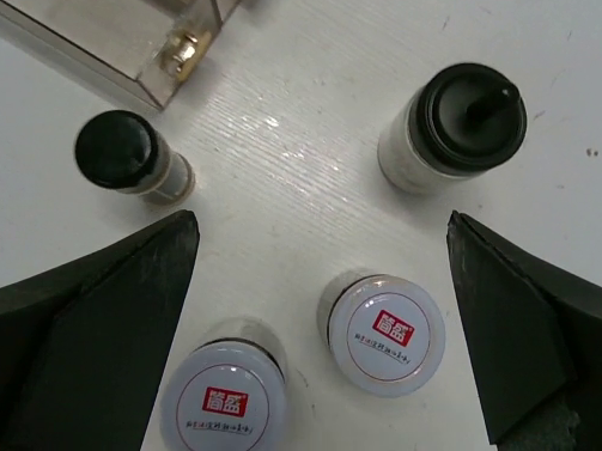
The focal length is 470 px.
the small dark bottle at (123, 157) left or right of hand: Left.
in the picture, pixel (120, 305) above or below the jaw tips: Below.
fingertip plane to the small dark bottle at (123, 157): 0.069 metres.
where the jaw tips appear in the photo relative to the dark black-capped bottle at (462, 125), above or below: Below.
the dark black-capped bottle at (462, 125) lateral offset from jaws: Right 0.070 metres.
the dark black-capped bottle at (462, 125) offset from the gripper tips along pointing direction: 0.096 metres.
